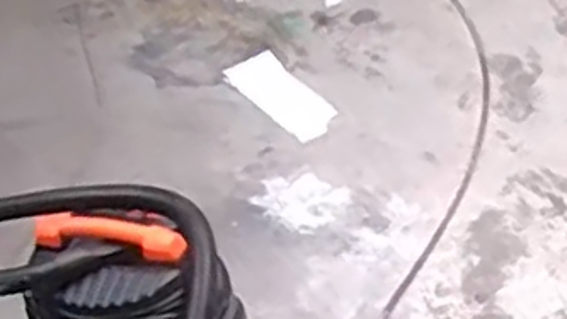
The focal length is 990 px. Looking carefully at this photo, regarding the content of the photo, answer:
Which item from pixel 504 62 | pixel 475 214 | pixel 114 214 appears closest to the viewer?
pixel 114 214

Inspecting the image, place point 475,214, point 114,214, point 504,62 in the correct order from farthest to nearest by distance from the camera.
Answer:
1. point 504,62
2. point 475,214
3. point 114,214

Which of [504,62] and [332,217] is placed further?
[504,62]

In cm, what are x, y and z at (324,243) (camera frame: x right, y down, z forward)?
(9.1, 18.7, 220.5)

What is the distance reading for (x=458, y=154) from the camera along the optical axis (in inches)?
94.90

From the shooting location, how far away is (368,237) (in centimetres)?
221.2

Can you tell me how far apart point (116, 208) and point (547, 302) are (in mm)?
963

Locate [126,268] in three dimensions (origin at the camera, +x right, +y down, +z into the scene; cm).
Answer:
(-22.6, 15.7, 142.0)

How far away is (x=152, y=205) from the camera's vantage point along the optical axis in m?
1.474

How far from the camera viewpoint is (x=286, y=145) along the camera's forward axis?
8.455ft

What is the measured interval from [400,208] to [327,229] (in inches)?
6.84

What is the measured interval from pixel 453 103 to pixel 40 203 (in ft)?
4.507

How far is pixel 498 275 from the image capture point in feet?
6.785

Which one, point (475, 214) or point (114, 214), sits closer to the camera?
point (114, 214)

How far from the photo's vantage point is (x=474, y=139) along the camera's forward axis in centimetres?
245.4

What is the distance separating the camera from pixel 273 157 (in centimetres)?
258.3

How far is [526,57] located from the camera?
2.744 meters

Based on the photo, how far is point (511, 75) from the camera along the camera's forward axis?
2.683 metres

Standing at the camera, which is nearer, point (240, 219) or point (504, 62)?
point (240, 219)

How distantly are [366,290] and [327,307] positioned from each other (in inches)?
3.74

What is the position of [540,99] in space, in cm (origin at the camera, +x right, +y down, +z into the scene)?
(66.5, -15.3, 257.6)

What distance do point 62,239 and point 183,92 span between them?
52.08 inches

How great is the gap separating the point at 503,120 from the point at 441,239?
50.3cm
